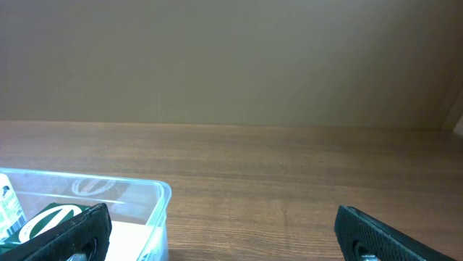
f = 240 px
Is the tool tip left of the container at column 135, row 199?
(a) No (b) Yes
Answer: a
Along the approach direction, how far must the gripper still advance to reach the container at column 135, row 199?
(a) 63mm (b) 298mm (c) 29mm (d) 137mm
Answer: d
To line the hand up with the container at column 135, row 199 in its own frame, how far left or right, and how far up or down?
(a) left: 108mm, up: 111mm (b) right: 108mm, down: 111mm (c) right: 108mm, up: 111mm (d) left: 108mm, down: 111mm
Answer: d
